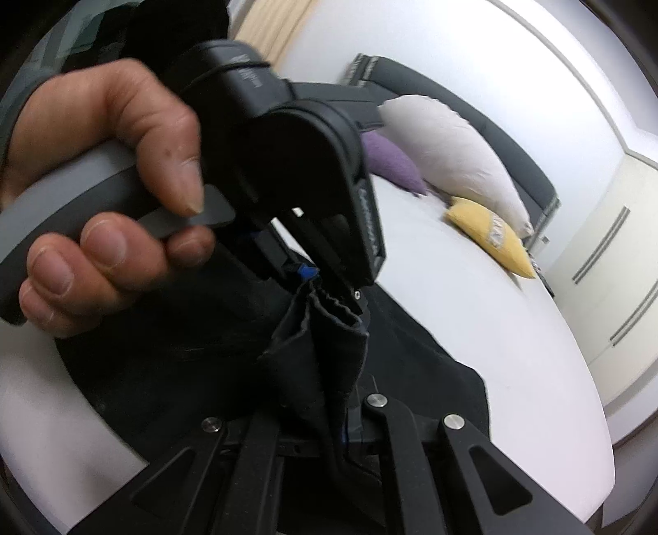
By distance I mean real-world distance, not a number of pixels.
> How far off is the spot at (497,202) from the spot at (472,249)?
54.1 cm
> For this image, determine the depth of the spot at (472,249).
81.1 cm
> In the actual world, the spot at (324,66) is how far from the spot at (365,76)?
37.6 cm
> Let me know the depth of the spot at (455,154).
109.4 cm
> How much distance lies between the spot at (398,407) and the spot at (455,154), point to point?
139.8 cm
> Is the spot at (497,202) more in the foreground than the spot at (388,150)? Yes or no?
no
